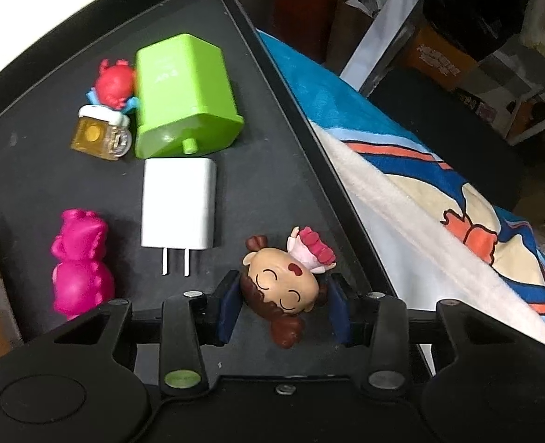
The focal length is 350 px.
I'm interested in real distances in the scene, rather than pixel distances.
direct distance point (36,278)–point (222,111): 16.9 cm
which nearer point (222,111) vs point (97,208): point (222,111)
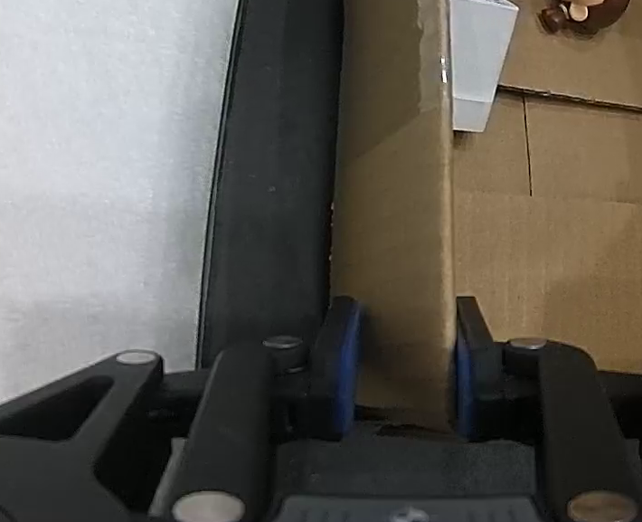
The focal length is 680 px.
direct distance point (591,319)–point (280,287): 11.5 cm
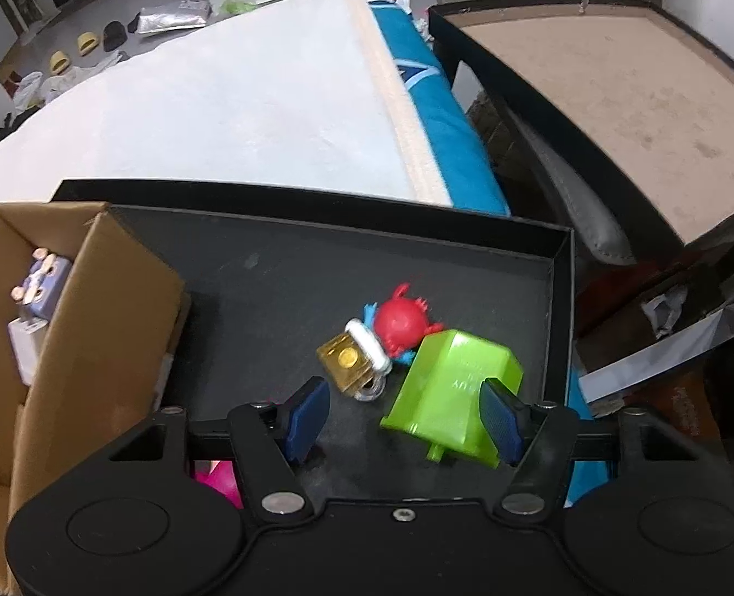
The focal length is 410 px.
direct distance point (651,177)–point (151,208): 40.0 cm
